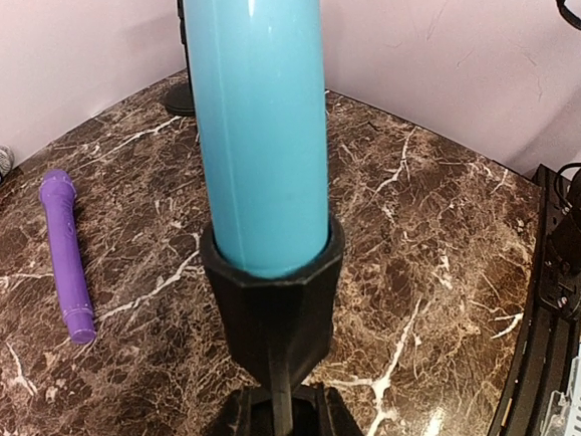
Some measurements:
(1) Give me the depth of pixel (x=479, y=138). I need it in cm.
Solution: Close to 55.6 centimeters.
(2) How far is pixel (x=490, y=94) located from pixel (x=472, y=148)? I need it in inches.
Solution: Around 4.3 inches, point to point.
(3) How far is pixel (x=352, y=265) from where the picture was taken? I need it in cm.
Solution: 34.4 centimeters, roughly.
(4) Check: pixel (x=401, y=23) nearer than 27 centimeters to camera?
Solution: no
